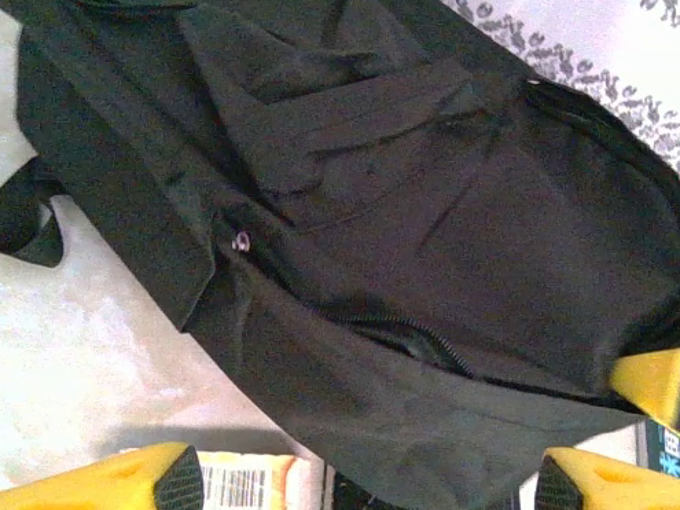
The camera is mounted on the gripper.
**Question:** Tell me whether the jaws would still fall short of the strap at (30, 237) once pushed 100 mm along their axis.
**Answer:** Yes

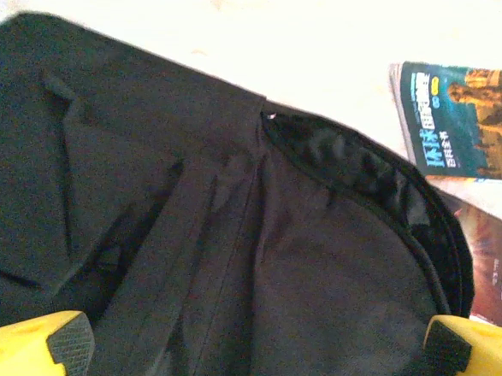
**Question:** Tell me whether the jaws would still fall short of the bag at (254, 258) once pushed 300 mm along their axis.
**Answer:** No

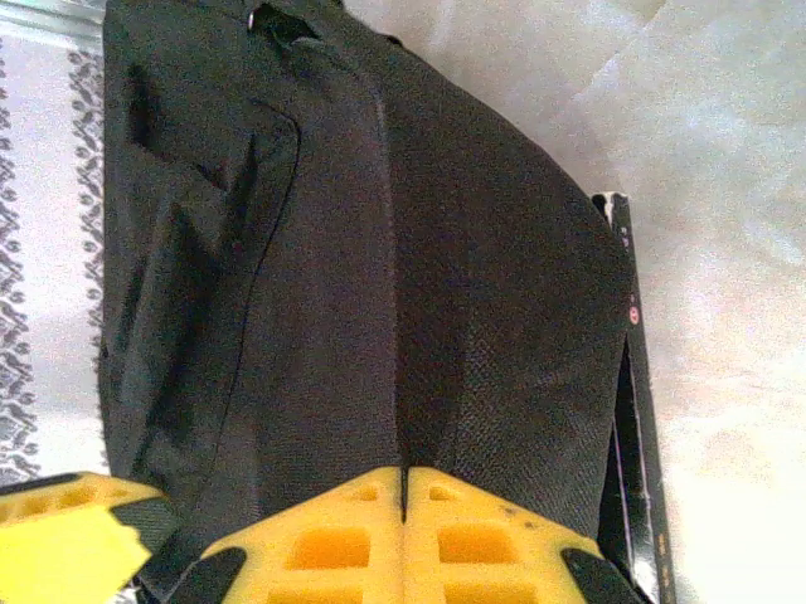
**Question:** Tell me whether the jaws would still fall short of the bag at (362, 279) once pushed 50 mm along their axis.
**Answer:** Yes

